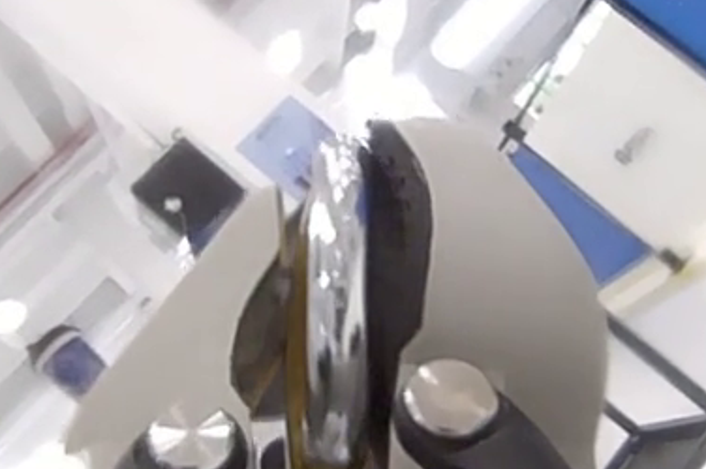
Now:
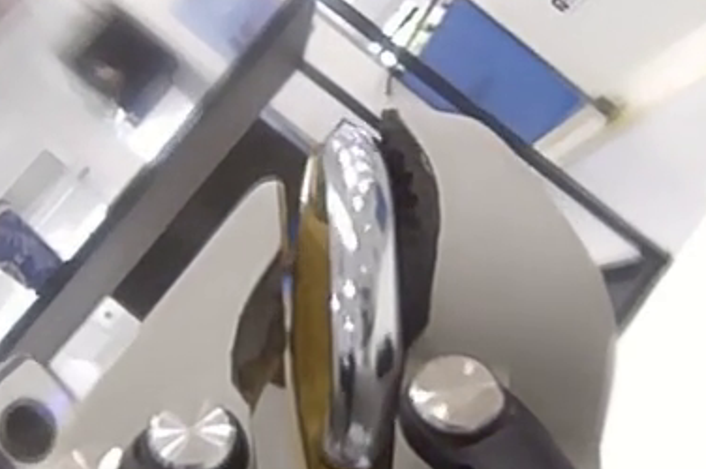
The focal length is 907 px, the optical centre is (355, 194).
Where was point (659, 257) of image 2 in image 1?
out of view
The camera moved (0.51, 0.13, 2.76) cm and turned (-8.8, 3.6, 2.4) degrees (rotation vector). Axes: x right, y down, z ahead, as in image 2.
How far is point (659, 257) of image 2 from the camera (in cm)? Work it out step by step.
Same point in image 1: out of view, so can't triangulate
Depth by eye ≈ 128.5 cm
